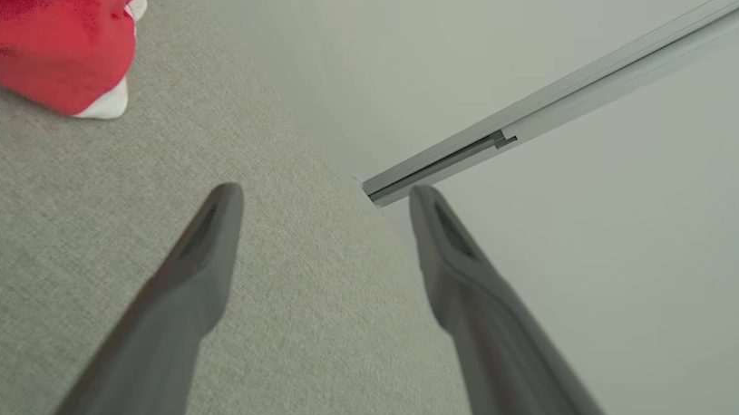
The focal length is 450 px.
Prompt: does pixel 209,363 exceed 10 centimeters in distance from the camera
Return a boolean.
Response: true

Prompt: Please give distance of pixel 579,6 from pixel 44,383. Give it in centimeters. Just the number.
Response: 70.2

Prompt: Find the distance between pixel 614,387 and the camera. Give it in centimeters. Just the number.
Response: 102.3

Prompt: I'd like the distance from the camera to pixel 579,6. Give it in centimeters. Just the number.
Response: 61.1

